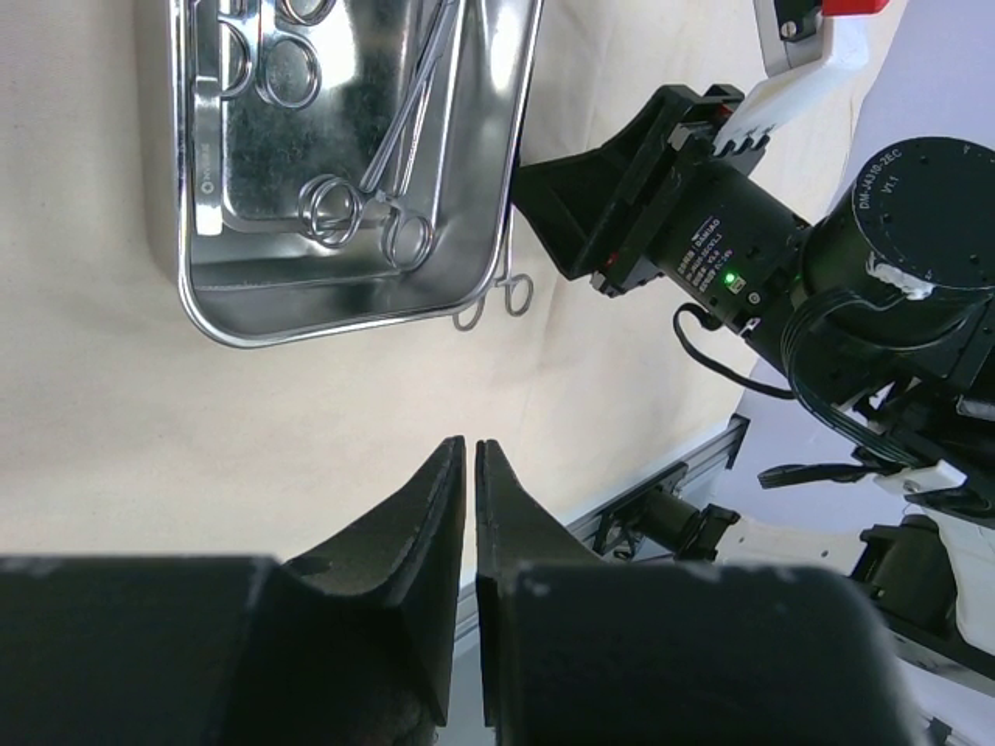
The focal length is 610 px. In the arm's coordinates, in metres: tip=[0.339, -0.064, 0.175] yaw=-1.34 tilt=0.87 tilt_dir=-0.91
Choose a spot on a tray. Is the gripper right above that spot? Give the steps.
Tray: pixel (260, 286)
Where the gripper would land: (199, 277)
Gap right in the picture ≈ 0.025 m
Gap up in the picture ≈ -0.012 m
Picture right, in the arm's axes = (cos(yaw), sin(yaw)) = (cos(-1.34), sin(-1.34)) = (0.229, -0.973)
Picture up, in the arm's axes = (-sin(yaw), cos(yaw)) = (0.973, 0.229)
Move = gap right · picture right + gap up · picture up = 0.025 · (0.229, -0.973) + (-0.012) · (0.973, 0.229) = (-0.006, -0.027) m
Goal = tip + move = (0.339, -0.064) + (-0.006, -0.027) = (0.333, -0.091) m
Length of the move = √((-0.006)² + (-0.027)²) = 0.028 m
Lined up (within 0.02 m)? 0.028 ≥ 0.02, so no
